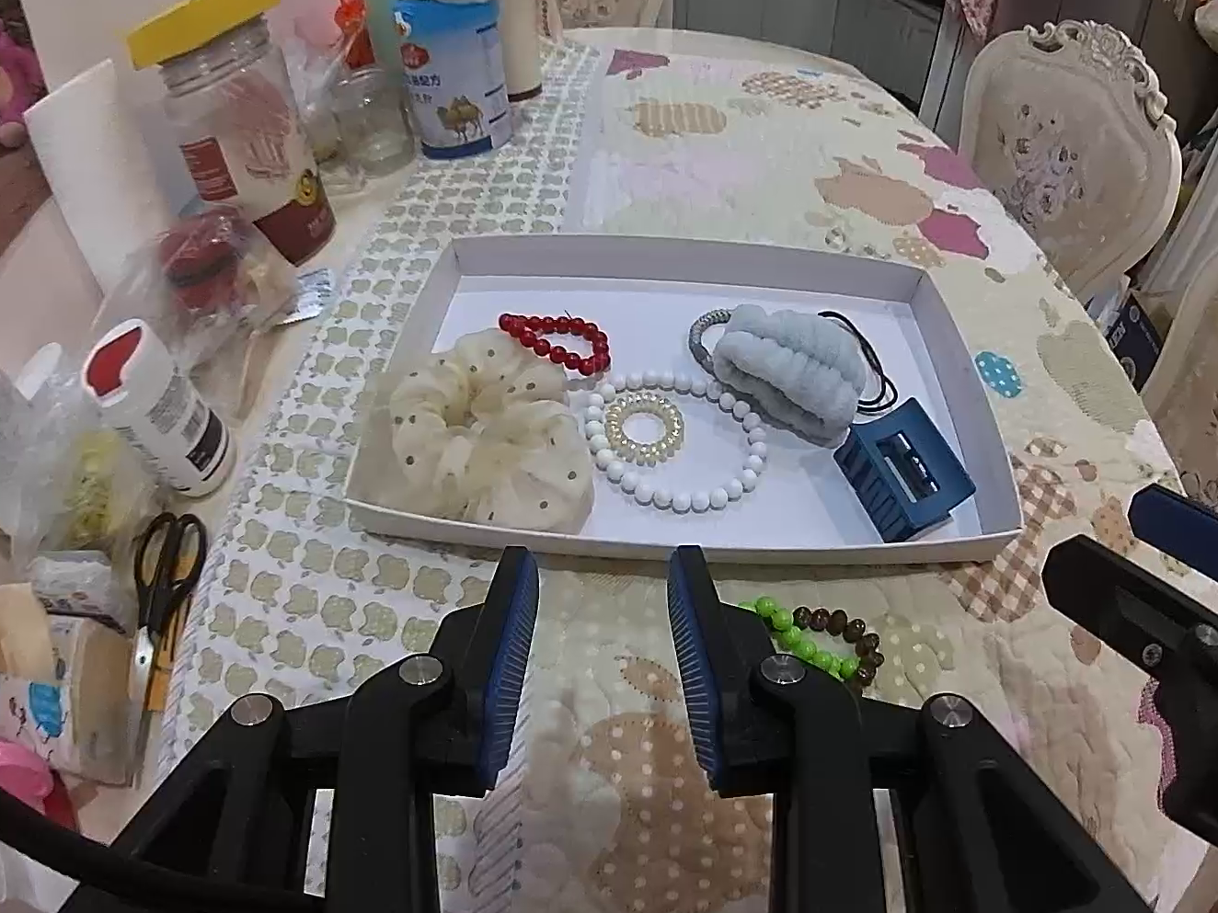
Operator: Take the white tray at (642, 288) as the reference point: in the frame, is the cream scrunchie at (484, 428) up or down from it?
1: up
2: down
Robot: 2
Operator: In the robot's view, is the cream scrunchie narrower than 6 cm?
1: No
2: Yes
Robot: 1
